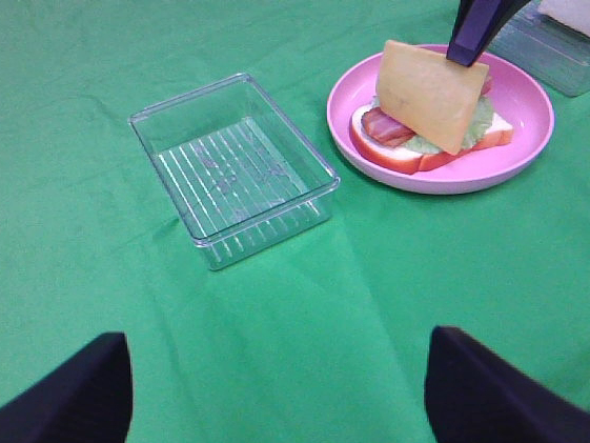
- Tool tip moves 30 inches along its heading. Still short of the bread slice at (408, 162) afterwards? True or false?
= False.
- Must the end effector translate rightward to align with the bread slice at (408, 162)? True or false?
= True.
